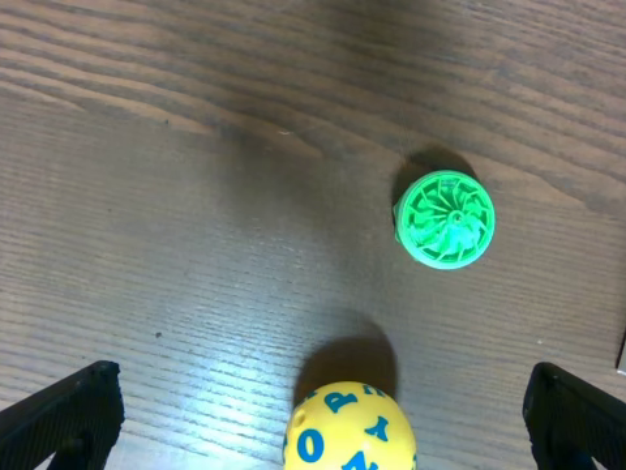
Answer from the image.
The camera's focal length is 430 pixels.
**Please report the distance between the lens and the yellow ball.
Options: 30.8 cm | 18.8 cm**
18.8 cm

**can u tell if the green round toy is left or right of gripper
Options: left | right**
right

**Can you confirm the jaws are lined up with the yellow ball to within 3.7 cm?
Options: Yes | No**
No

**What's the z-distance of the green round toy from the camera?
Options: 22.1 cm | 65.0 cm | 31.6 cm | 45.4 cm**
22.1 cm

